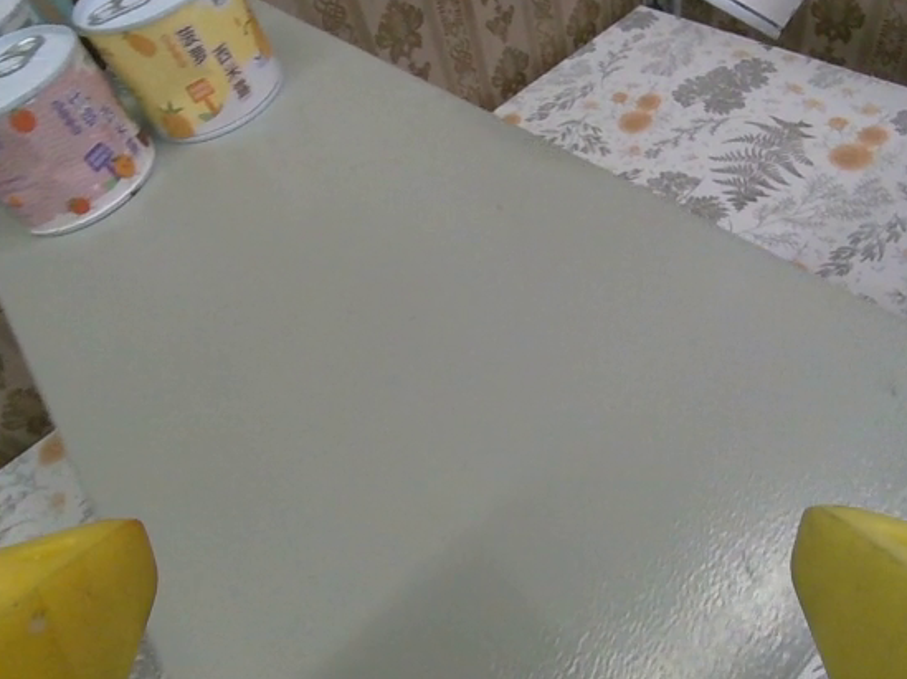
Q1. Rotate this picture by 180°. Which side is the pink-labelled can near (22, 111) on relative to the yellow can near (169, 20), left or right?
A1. right

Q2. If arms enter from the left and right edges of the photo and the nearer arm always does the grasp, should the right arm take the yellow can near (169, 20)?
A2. no

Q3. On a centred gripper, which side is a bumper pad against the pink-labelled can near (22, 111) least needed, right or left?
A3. right

